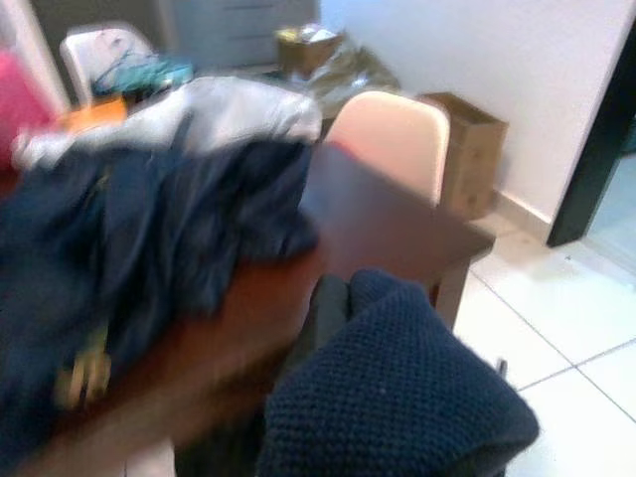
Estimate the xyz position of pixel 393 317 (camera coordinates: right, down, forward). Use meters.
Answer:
(0.015, 0.017, 0.088)

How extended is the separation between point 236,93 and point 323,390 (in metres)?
0.554

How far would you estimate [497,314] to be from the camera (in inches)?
46.10

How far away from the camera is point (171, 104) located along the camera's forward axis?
0.501 meters

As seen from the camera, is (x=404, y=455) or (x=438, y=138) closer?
(x=404, y=455)

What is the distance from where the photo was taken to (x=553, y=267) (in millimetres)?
1325

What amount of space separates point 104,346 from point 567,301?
129.5 cm

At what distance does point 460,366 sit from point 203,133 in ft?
1.553

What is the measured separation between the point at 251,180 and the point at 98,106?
523 millimetres

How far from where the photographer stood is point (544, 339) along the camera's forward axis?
1.099m

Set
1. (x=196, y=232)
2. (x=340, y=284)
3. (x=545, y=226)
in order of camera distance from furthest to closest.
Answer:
(x=545, y=226) > (x=196, y=232) > (x=340, y=284)

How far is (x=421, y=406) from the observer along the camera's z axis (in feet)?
0.228

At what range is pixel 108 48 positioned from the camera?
171.1 cm

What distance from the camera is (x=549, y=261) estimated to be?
1.347 m

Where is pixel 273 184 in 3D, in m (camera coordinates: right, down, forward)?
(-0.044, -0.048, 0.358)

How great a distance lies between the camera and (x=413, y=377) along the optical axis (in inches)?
2.97

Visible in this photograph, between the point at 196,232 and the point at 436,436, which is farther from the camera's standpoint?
the point at 196,232

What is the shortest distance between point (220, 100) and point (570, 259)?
129.5 centimetres

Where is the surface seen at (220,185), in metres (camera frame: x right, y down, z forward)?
(-0.085, -0.044, 0.332)

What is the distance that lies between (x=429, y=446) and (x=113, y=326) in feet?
0.858

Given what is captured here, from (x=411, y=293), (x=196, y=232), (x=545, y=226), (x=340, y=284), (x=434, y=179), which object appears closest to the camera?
(x=411, y=293)

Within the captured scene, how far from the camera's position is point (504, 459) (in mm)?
75

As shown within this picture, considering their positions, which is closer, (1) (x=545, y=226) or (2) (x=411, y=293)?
(2) (x=411, y=293)
